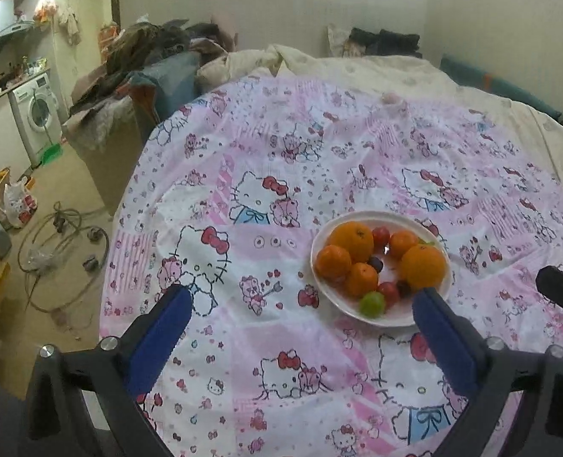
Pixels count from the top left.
From the lens, point (270, 312) is about 29 centimeters away.
The distance from the camera to point (406, 77) exceeds that to point (491, 213) by 64 centimeters.
Depth comparison of point (353, 101) and point (315, 373): the farther is point (353, 101).
The segment joining point (451, 269) and point (406, 77) has a length of 111 centimeters.
In this image, the depth of point (275, 38) is roughly 127 centimeters.
Seen from the camera, point (451, 269) lies at a depth of 32 centimeters.
